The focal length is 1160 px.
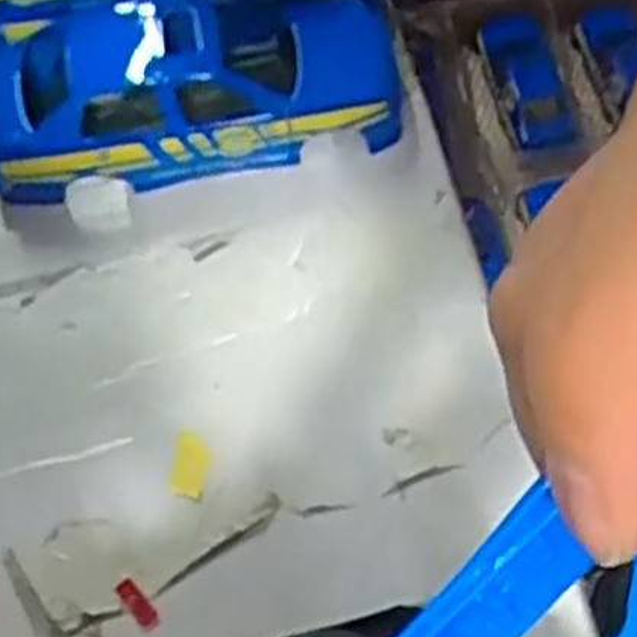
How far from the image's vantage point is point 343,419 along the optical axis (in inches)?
13.05

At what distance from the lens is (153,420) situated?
1.107 ft

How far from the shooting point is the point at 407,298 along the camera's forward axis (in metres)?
0.345

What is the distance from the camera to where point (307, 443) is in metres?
0.330

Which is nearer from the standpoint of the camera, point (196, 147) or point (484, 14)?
point (196, 147)

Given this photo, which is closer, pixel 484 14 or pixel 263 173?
pixel 263 173

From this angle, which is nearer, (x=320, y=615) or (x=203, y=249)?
(x=320, y=615)

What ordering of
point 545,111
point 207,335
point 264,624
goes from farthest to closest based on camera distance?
point 545,111, point 207,335, point 264,624

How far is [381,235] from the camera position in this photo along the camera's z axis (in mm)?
358

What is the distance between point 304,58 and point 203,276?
7.5 cm

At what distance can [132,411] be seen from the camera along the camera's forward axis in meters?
0.340

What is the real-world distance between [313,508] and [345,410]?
30 millimetres

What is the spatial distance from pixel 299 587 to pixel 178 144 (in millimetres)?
138

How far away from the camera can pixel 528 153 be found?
0.888 m

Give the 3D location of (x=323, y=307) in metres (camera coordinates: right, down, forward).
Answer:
(0.002, -0.003, 0.348)

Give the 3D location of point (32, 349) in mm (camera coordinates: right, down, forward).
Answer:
(-84, 9, 354)

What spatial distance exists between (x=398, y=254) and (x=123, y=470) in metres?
0.103

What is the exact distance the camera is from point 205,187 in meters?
0.376

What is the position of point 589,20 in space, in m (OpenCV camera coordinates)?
(0.222, -0.245, 0.944)

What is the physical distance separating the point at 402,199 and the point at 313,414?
79 millimetres

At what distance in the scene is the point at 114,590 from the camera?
317mm

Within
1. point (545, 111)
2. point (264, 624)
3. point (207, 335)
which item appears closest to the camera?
point (264, 624)

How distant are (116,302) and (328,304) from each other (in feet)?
0.212
